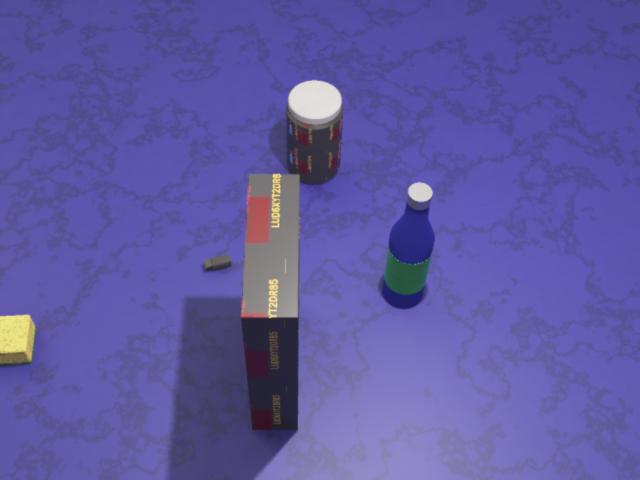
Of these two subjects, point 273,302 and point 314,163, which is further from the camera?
point 314,163

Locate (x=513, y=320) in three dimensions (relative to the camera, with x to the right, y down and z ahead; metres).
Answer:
(0.275, 0.115, 1.271)

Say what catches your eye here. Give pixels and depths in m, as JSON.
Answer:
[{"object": "plug", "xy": [217, 262], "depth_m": 1.298}, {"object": "jar", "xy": [314, 131], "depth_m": 1.303}]

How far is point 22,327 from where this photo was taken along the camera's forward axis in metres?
1.20

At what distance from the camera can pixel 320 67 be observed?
5.123ft

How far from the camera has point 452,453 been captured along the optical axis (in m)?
1.15

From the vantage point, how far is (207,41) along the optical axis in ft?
5.23

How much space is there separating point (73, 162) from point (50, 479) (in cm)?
52.4

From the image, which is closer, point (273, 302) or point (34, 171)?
point (273, 302)

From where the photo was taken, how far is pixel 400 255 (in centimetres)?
117.6

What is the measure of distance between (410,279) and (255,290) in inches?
12.82

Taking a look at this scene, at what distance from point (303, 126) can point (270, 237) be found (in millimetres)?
351

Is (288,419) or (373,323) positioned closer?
(288,419)

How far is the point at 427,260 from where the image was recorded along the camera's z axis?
1193 millimetres

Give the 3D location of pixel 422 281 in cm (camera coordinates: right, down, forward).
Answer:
(14.2, 5.7, 123.3)

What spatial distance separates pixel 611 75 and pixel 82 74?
3.021ft

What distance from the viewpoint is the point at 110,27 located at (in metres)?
1.61

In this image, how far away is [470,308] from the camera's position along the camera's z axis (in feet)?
4.20
